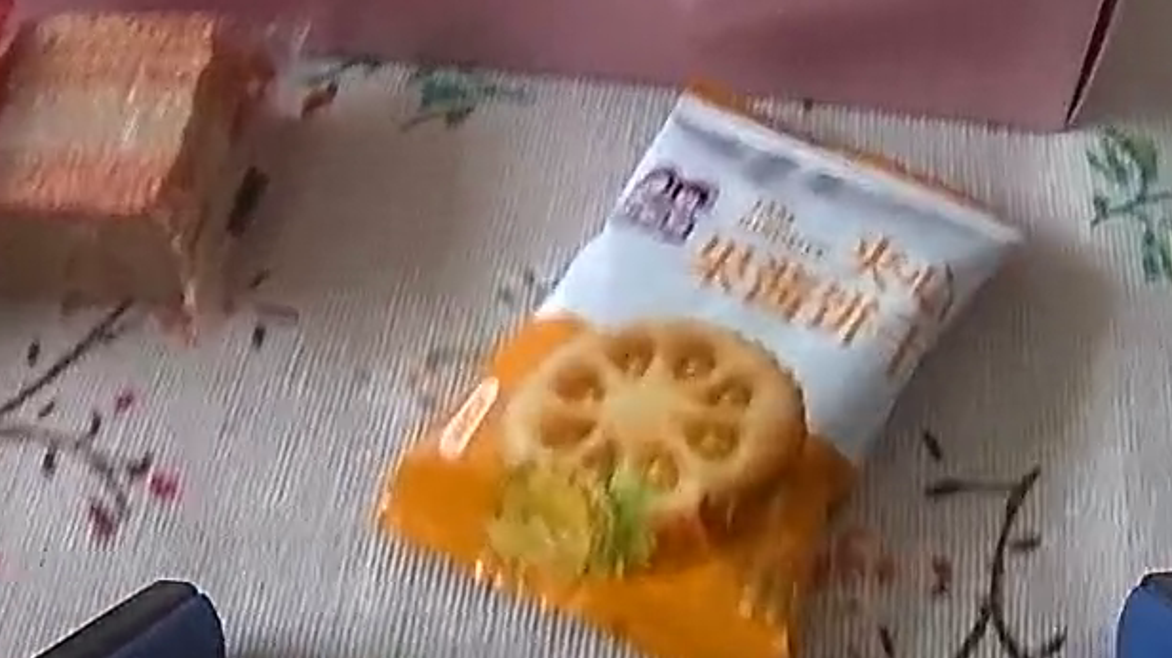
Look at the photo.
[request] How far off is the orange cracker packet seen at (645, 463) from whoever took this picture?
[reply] About 5.9 in
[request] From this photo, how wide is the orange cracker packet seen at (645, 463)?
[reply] About 1.6 in
